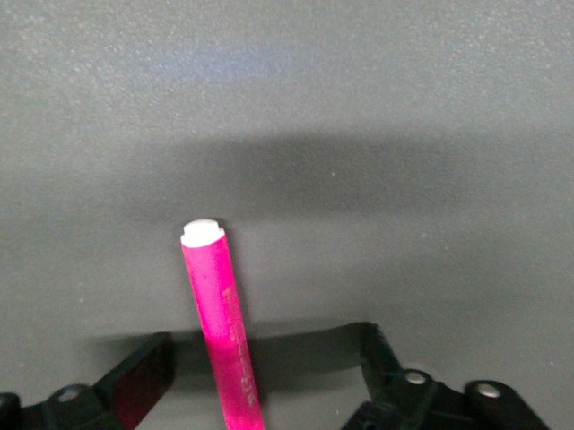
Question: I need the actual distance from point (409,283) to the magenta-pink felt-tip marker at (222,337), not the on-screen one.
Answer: 7.4 cm

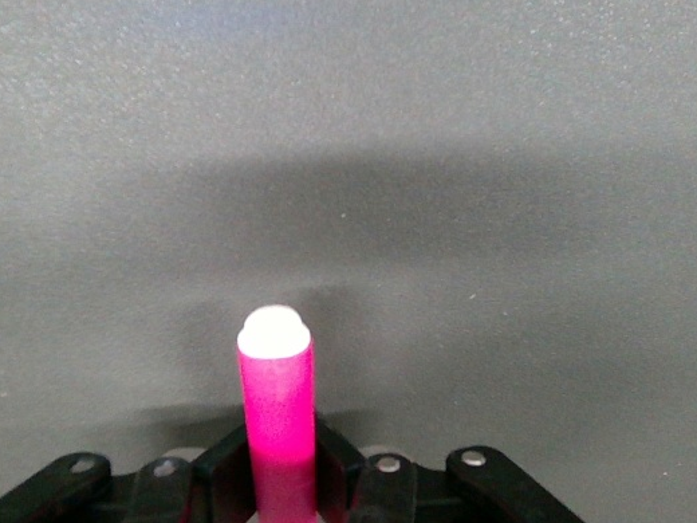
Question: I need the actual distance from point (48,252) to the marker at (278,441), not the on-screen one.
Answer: 7.4 cm

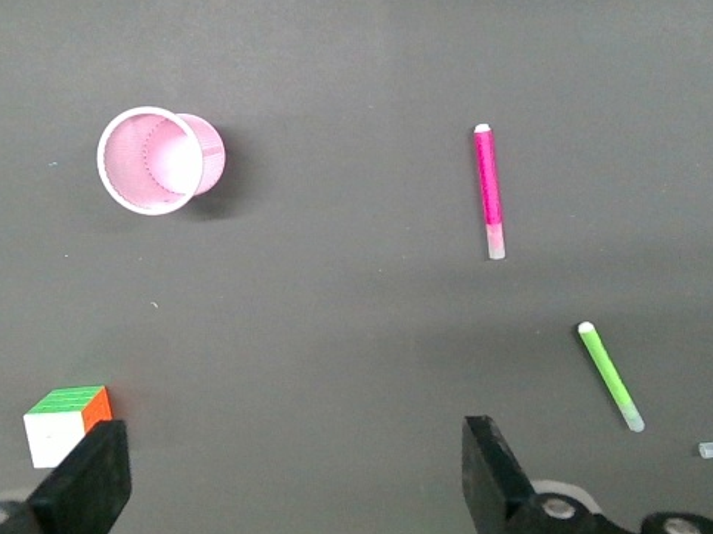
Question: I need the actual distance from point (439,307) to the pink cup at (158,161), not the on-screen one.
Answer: 31.1 cm

